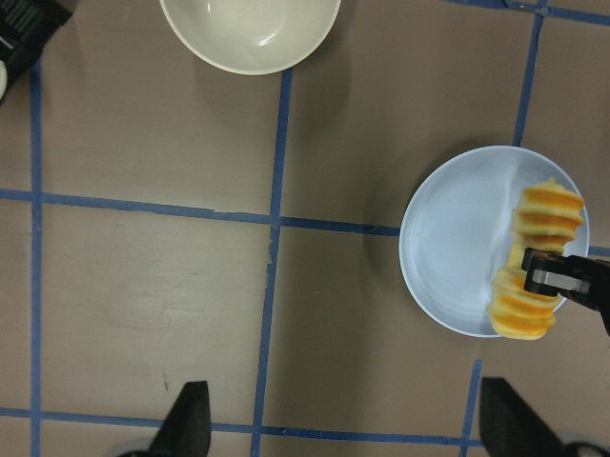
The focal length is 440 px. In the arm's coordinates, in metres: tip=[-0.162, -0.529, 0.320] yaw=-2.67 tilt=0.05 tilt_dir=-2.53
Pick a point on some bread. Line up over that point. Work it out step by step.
Bread: pixel (547, 218)
Where the gripper would land: (306, 254)
Offset right in the image ≈ 0.200 m
Offset up in the image ≈ 0.040 m
Image right, in the arm's axes = (cos(yaw), sin(yaw)) = (cos(-2.67), sin(-2.67)) = (-0.891, -0.454)
Image up, in the arm's axes = (-sin(yaw), cos(yaw)) = (0.454, -0.891)
Move = offset right · image right + offset up · image up = 0.200 · (-0.891, -0.454) + 0.040 · (0.454, -0.891) = (-0.160, -0.126) m
New position = tip + move = (-0.162, -0.529) + (-0.160, -0.126) = (-0.322, -0.655) m
Length of the move = √((-0.160)² + (-0.126)²) = 0.204 m
Already lined up (within 0.02 m)? 0.204 ≥ 0.02, so no
